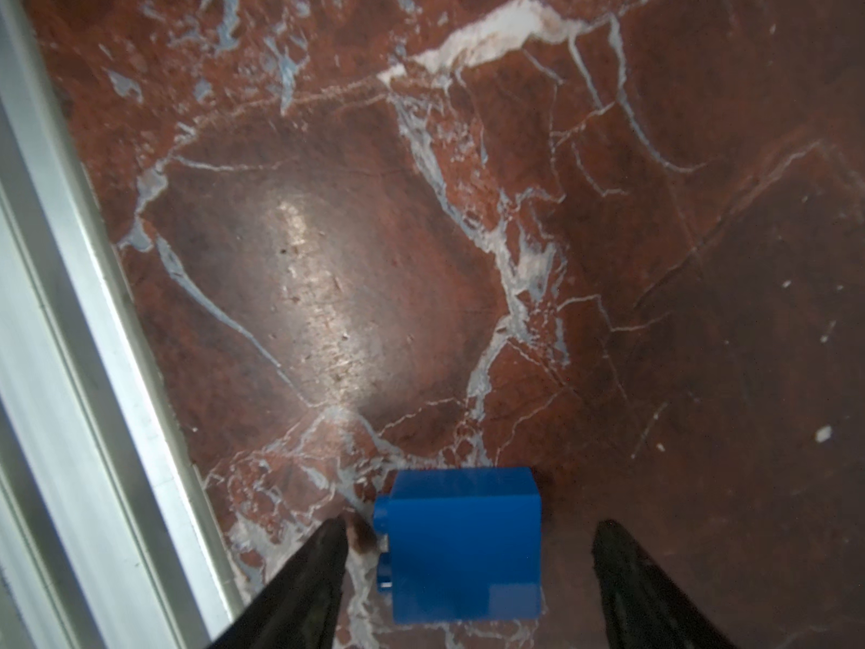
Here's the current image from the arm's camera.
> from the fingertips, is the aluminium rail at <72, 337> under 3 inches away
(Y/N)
N.
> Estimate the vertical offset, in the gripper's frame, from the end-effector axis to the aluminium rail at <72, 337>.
Up 1.6 inches.
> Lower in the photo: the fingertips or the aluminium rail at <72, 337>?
The fingertips.
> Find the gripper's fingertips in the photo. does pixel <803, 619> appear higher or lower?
Lower.
